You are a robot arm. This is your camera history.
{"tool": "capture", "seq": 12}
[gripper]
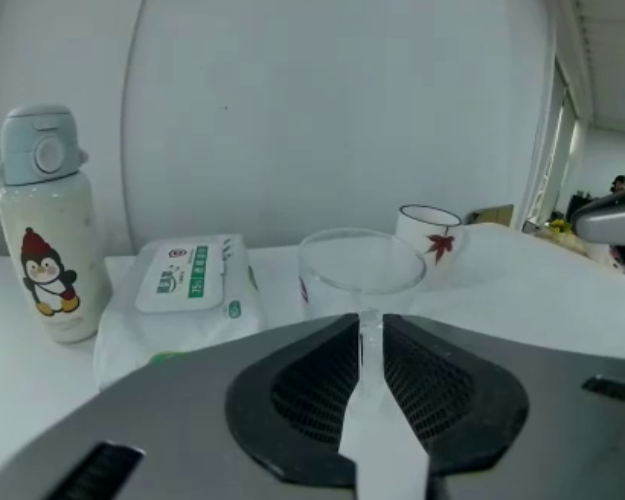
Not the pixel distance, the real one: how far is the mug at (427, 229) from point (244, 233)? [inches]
13.5 inches or so.
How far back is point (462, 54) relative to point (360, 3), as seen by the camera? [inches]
5.4 inches.
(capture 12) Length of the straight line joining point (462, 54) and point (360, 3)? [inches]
15.8 inches or so.
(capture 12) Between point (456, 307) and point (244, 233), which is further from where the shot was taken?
Point (244, 233) is further.
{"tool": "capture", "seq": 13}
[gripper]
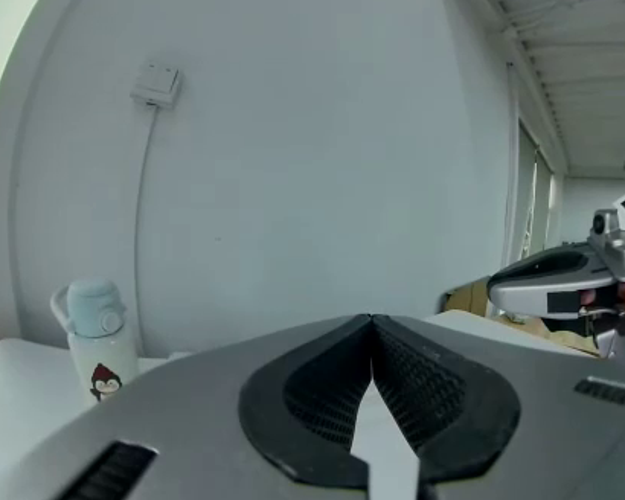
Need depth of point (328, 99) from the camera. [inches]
Roughly 20.4 inches from the viewpoint.
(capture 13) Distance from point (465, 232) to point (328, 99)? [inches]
Roughly 35.1 inches.
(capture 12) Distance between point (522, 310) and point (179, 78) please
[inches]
Around 23.5 inches, point to point.
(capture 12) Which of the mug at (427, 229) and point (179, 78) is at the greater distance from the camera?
Point (179, 78) is the farther one.
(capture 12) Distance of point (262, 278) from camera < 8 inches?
No
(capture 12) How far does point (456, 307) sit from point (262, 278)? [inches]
9.2 inches
